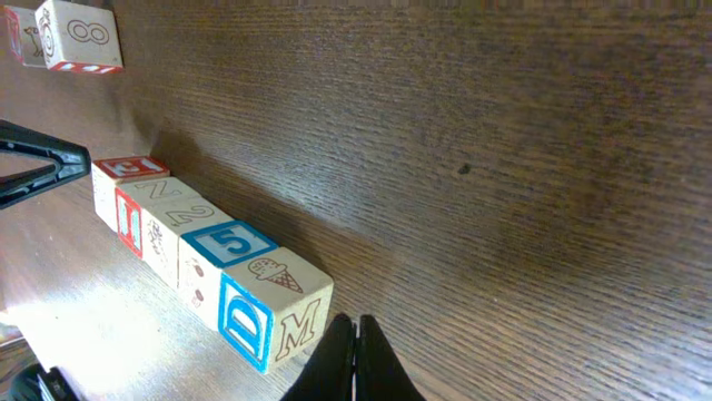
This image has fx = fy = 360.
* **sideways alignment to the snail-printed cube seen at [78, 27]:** 14.9 cm to the left
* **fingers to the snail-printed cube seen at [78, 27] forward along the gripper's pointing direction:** 14.1 cm
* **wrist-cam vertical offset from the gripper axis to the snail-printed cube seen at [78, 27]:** 7.6 cm up
